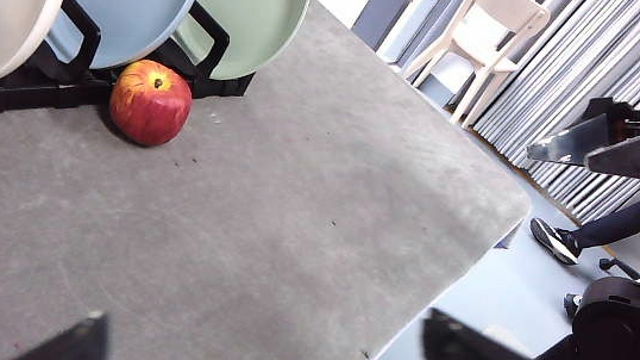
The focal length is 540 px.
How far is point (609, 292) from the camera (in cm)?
52.0
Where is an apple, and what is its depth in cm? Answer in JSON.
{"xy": [152, 99], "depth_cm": 47.5}
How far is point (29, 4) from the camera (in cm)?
40.5
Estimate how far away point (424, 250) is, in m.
0.647
